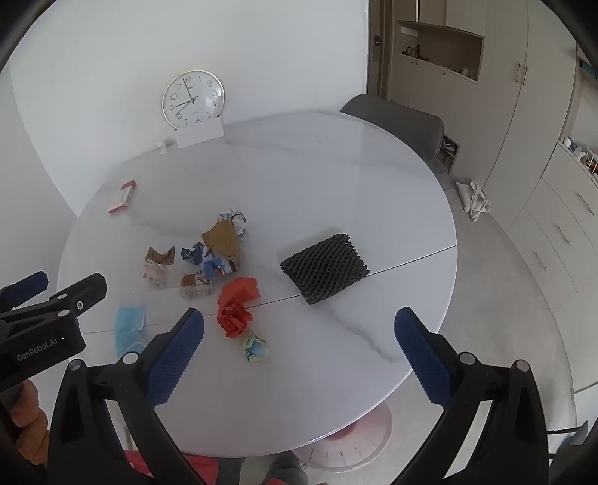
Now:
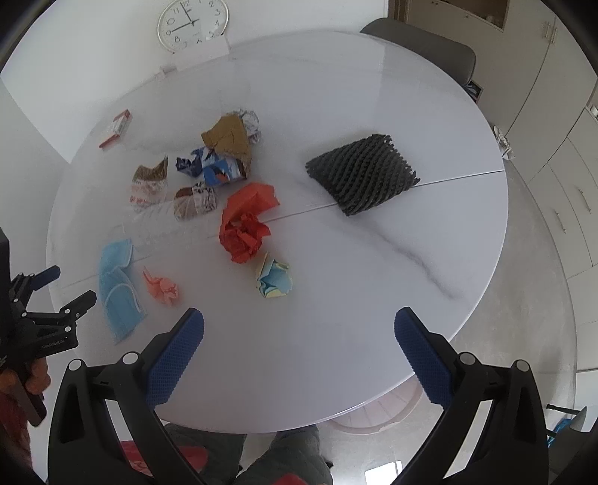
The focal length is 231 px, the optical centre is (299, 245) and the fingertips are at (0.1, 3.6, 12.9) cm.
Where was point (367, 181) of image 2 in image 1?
[326, 277]
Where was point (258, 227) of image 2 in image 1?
[244, 313]
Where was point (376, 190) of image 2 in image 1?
[332, 284]
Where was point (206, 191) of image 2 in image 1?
[205, 280]
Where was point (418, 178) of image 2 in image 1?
[368, 270]
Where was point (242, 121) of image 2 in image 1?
[232, 223]
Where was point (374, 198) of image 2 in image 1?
[330, 290]
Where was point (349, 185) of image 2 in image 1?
[311, 281]
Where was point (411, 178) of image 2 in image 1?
[362, 270]
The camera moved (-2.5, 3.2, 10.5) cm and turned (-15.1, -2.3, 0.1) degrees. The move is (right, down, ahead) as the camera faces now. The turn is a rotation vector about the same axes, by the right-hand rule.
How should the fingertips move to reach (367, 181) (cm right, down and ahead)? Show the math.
Match in image 1: (326, 277)
Lens distortion: too large to triangulate
Depth ≈ 26.8 cm
Right of the camera ≈ 8.4 cm
Down from the camera ≈ -7.9 cm
Offset = (right, down, depth) − fingertips = (8.4, -7.9, 26.8) − (0.1, 3.6, 12.9) = (8.3, -11.5, 13.9) cm
Would the fingertips close on that exact spot? no
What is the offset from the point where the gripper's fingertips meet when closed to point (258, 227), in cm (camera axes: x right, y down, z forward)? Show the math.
Match in image 1: (244, 313)
Lens distortion: too large to triangulate
Depth ≈ 23.4 cm
Right of the camera = (x − centre x) × depth / focal length = (258 − 299) × 23.4 / 231 = -4.2 cm
Down from the camera = (y − centre y) × depth / focal length = (227 − 245) × 23.4 / 231 = -1.8 cm
Offset = (right, down, depth) − fingertips = (-4.2, -1.8, 23.4) − (0.1, 3.6, 12.9) = (-4.3, -5.4, 10.5) cm
Would the fingertips close on that exact spot? no
